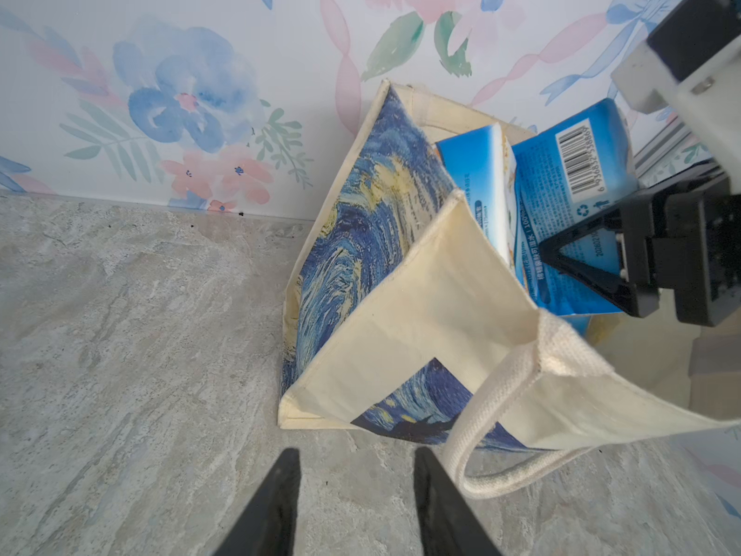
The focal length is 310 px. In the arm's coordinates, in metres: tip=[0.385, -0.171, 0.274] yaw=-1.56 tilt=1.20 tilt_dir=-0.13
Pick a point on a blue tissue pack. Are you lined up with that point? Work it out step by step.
Blue tissue pack: at (567, 156)
Where the gripper would land if lowered straight down: (263, 530)
Offset right in the image ≈ 0.144 m
Offset up in the image ≈ 0.183 m
Image right, in the arm's axes = (cos(yaw), sin(yaw)) = (cos(-1.56), sin(-1.56)) = (0.011, -1.000)
Image up, in the arm's axes = (-sin(yaw), cos(yaw)) = (1.000, 0.011)
Move = offset right × image right + offset up × image up = 0.144 × (0.011, -1.000) + 0.183 × (1.000, 0.011) = (0.185, -0.142) m
Target = tip + move = (0.385, -0.171) + (0.185, -0.142) = (0.570, -0.313) m
Distance to move = √(0.185² + (-0.142)²) = 0.233 m
Lined up (within 0.02 m)? 0.233 ≥ 0.02, so no
